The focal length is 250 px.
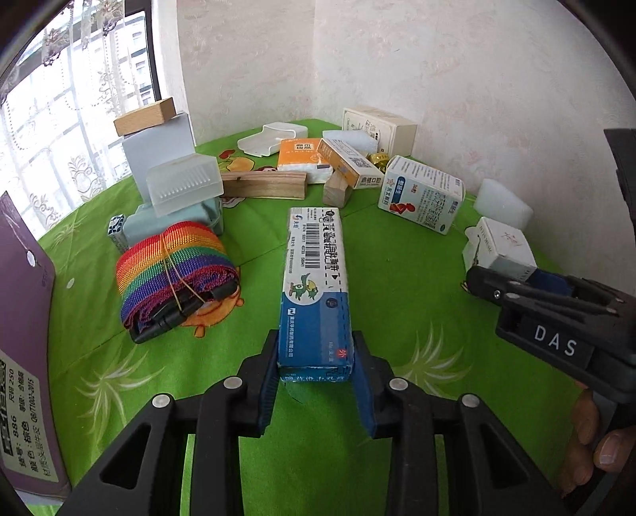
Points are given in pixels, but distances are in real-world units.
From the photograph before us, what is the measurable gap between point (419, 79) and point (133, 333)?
38.5 cm

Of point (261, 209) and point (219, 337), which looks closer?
point (219, 337)

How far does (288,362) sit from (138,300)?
8.7 cm

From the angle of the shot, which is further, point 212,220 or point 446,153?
point 446,153

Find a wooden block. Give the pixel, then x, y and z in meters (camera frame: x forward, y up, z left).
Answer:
(144, 116), at (0.134, 0.130, 0.140)

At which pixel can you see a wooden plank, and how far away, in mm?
(264, 185), 206 mm

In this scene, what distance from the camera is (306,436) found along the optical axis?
0.098m

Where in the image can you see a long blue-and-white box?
(315, 286)

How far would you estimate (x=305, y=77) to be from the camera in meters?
0.339

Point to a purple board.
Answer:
(24, 318)

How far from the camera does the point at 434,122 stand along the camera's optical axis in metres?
0.242

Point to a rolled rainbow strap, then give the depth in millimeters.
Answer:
(171, 270), 116 millimeters

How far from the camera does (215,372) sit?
0.115 m

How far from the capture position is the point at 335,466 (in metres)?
0.088

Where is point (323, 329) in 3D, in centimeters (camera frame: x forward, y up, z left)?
(10.8, -2.5, -0.4)

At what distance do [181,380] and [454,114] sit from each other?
362mm

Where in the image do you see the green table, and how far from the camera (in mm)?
(398,258), 171 mm

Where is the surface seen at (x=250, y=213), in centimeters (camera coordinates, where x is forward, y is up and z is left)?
(20.1, 5.2, 5.5)

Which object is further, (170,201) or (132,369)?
(170,201)

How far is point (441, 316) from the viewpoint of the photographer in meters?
0.141

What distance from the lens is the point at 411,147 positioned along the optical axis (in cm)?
28.8

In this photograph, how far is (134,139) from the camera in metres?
0.143

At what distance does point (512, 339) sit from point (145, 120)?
0.277 meters
